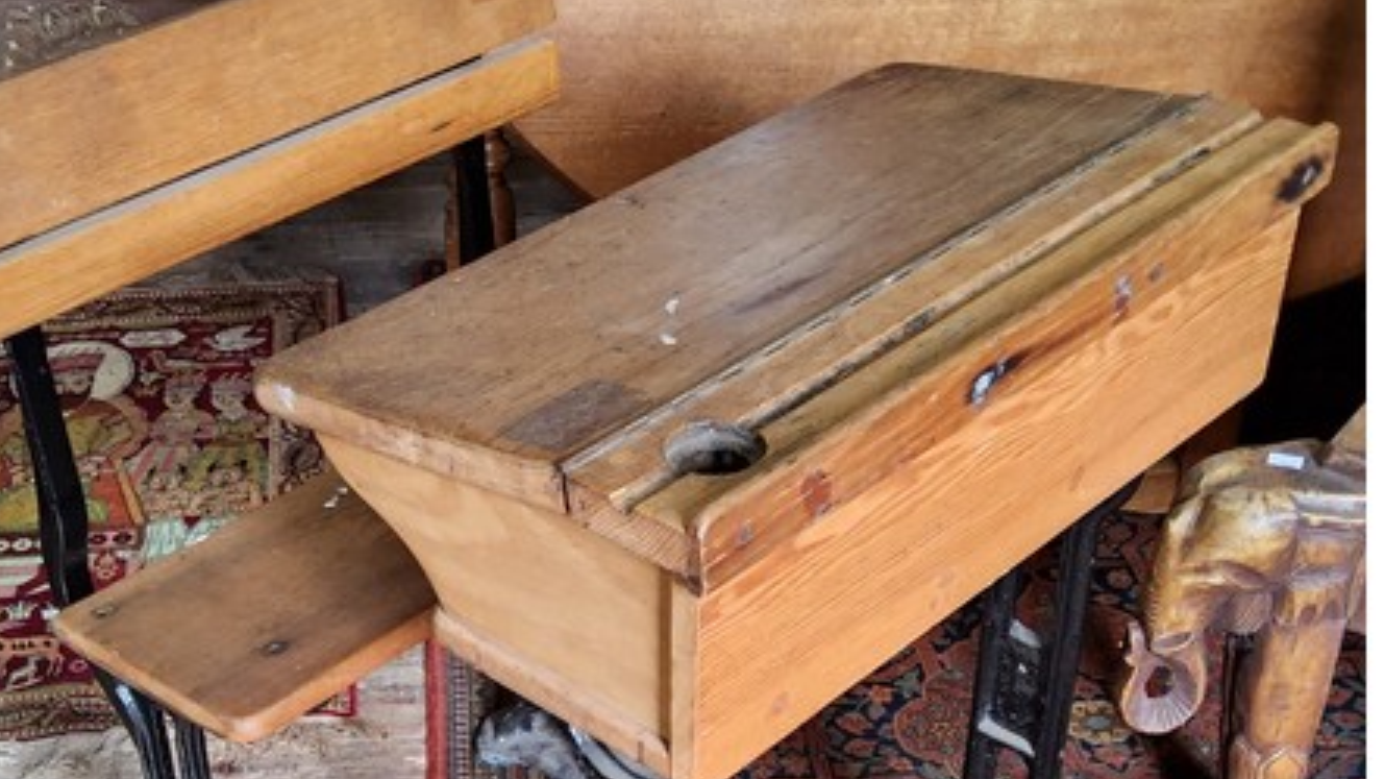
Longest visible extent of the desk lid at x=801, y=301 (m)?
Estimated 0.59 m.
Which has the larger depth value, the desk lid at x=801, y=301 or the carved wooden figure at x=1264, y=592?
The carved wooden figure is deeper.
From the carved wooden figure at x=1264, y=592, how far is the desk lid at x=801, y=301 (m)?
Estimated: 0.65 m.
